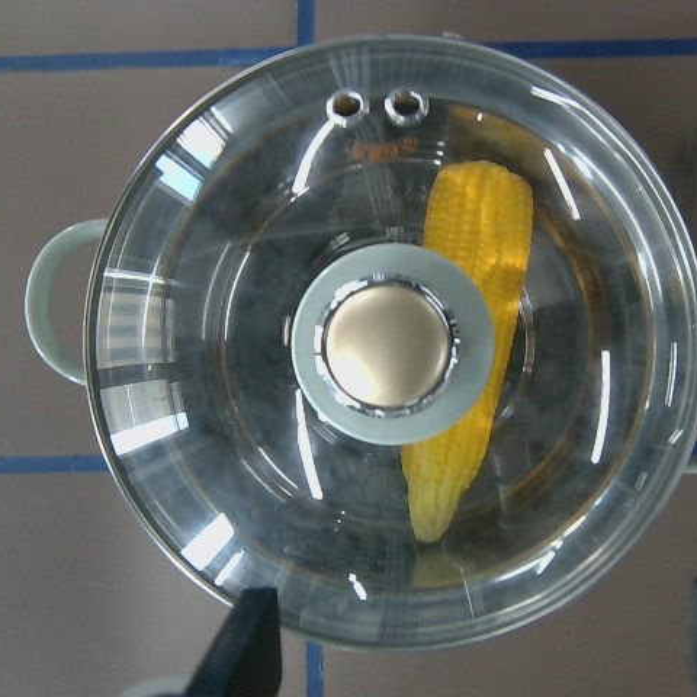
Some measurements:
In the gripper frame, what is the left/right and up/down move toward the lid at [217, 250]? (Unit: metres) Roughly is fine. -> Left: 0.11 m and up: 0.09 m
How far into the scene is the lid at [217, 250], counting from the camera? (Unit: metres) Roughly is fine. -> About 0.30 m
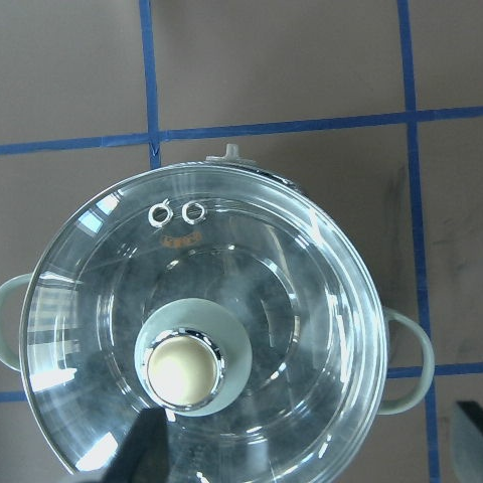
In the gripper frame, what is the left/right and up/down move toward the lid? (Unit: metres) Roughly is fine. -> Left: 0.07 m and up: 0.01 m
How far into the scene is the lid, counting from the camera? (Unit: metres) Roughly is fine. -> About 0.27 m
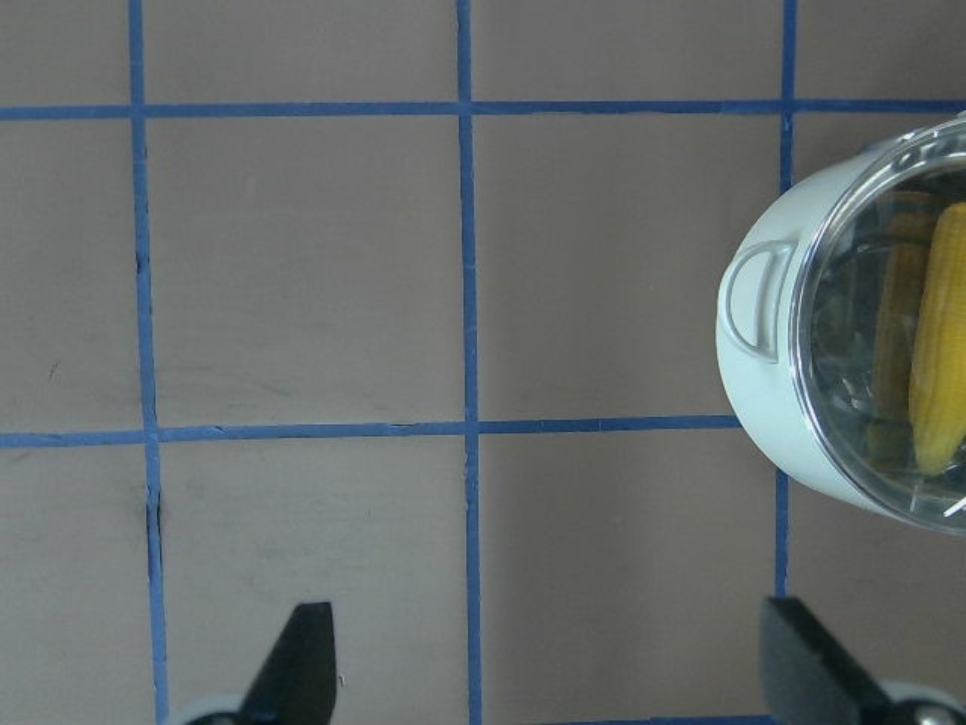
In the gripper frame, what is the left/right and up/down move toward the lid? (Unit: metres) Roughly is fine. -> Right: 0.27 m and up: 0.04 m
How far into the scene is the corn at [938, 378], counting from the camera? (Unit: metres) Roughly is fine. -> About 0.46 m
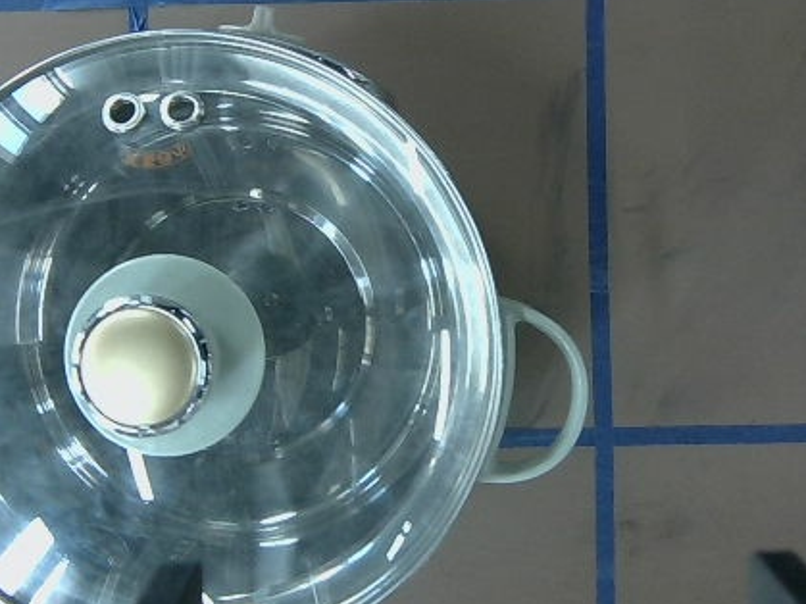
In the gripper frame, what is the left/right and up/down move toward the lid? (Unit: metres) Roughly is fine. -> Left: 0.08 m and up: 0.02 m
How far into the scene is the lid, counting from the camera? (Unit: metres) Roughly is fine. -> About 0.29 m
